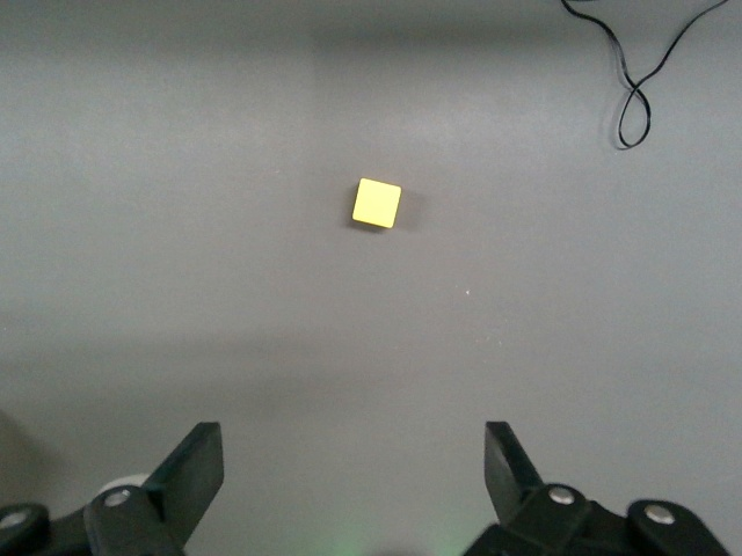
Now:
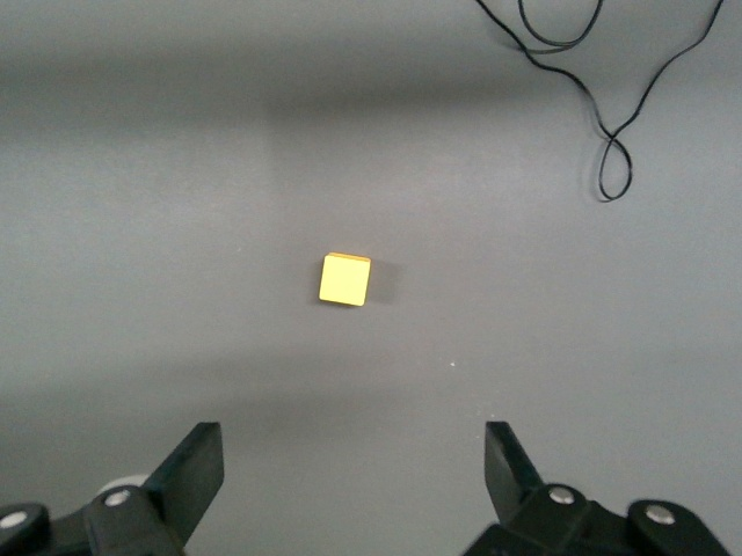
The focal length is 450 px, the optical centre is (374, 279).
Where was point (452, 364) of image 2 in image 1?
[467, 292]
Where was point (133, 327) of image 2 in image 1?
[175, 238]
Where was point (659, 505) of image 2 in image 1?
on the gripper
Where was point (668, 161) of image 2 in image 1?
[685, 114]
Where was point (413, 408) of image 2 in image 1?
[428, 330]
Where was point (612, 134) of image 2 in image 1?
[635, 85]
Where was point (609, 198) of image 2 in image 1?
[626, 146]
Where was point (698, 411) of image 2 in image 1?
[687, 351]
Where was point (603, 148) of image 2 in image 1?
[625, 98]
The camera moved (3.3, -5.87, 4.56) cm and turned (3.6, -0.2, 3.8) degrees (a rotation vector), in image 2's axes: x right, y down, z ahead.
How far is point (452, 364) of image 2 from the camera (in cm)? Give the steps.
Match in image 1: (467, 292)
Lens distortion: small
Without the rotation = (467, 292) rotated by (-3.6, 0.2, -3.8) degrees = (471, 314)
Shift in y = 314 - 364 = -50 px
Pixels from centre = 314 - 279 = 35 px
Depth = (focal length × move down - pixels from centre × move ahead) / shift = (450 × (-5.87) - 35 × 4.56) / (-50) = (-2641.5 - 159.6) / (-50) = -2801.1 / (-50) = 56.0 cm
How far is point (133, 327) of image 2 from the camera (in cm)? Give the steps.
Match in image 1: (175, 238)
Lens distortion: small
Without the rotation = (175, 238) rotated by (-3.6, 0.2, -3.8) degrees = (176, 280)
Shift in y = 280 - 327 = -47 px
Pixels from centre = 280 - 279 = 1 px
Depth = (focal length × move down - pixels from centre × move ahead) / shift = (450 × (-5.87) - 1 × 4.56) / (-47) = (-2641.5 - 4.56) / (-47) = -2646.06 / (-47) = 56.3 cm
